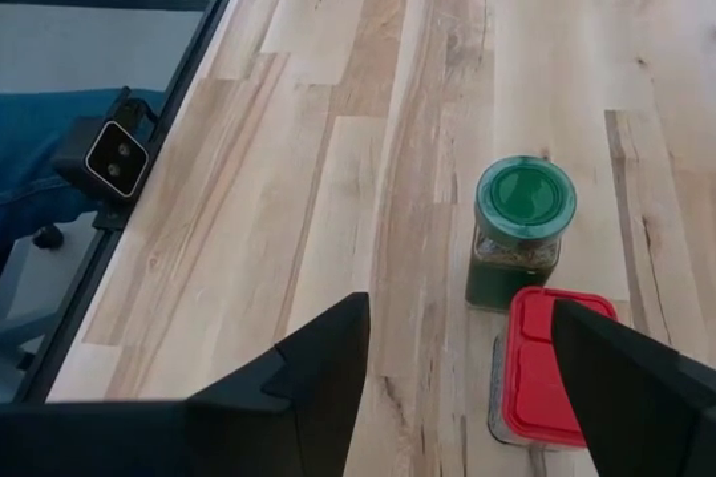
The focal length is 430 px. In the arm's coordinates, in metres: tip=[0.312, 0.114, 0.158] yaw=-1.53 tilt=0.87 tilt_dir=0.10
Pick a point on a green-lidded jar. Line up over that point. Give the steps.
Green-lidded jar: pixel (525, 198)
Going straight down, the gripper lands at: (461, 409)
Gap right in the image ≈ 0.031 m
Gap up in the image ≈ 0.075 m
Image right, in the arm's axes = (cos(yaw), sin(yaw)) = (cos(-1.53), sin(-1.53)) = (0.041, -0.999)
Image up, in the arm's axes = (-sin(yaw), cos(yaw)) = (0.999, 0.041)
Move = gap right * image right + gap up * image up = 0.031 * (0.041, -0.999) + 0.075 * (0.999, 0.041) = (0.076, -0.028) m
New position = tip + move = (0.312, 0.114) + (0.076, -0.028) = (0.388, 0.086) m
Length of the move = sqrt(0.076^2 + (-0.028)^2) = 0.081 m
Lined up to begin with (within 0.02 m)? 0.081 >= 0.02, so no
